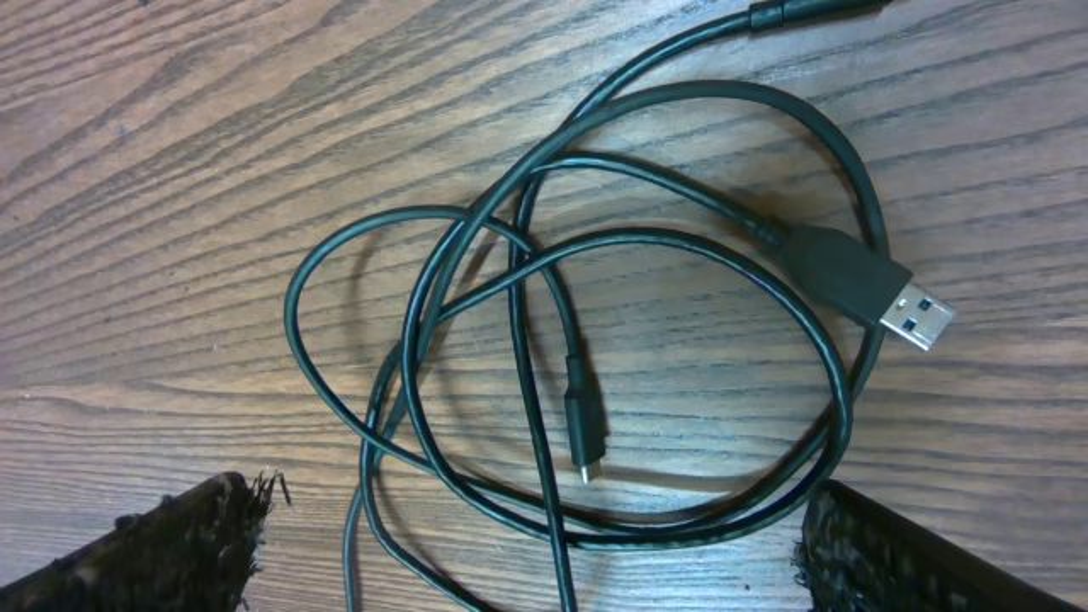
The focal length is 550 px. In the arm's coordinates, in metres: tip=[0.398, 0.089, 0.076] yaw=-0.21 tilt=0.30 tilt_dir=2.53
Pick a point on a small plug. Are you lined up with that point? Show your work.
Small plug: at (583, 402)
Going straight down, the gripper lands at: (614, 337)
Offset right in the image ~ -0.008 m
Offset up in the image ~ -0.021 m
Image right, in the arm's axes = (cos(yaw), sin(yaw)) = (cos(-0.21), sin(-0.21)) = (0.978, -0.208)
Image up, in the arm's axes = (-sin(yaw), cos(yaw)) = (0.208, 0.978)
Move = offset right * image right + offset up * image up = -0.008 * (0.978, -0.208) + (-0.021) * (0.208, 0.978) = (-0.012, -0.019) m
Goal = tip + move = (0.398, 0.089) + (-0.012, -0.019) = (0.386, 0.070) m
Length of the move = sqrt((-0.012)**2 + (-0.019)**2) = 0.022 m
Lined up (within 0.02 m)? 0.022 >= 0.02, so no
